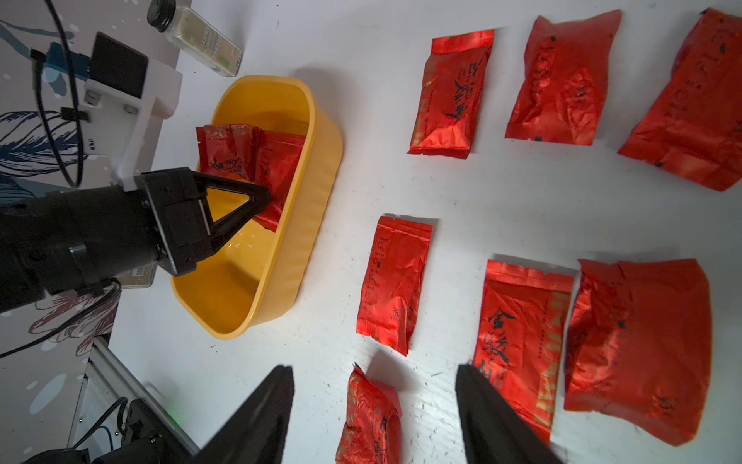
How far ahead along the tool axis is the shallow yellow-orange plastic storage box located at <240, 289> from the TCP?
Answer:
About 193 millimeters, forward only.
By how much, and which way, is the shallow yellow-orange plastic storage box located at <240, 289> off to the side of the gripper?
Answer:
I'd say 164 millimeters left.
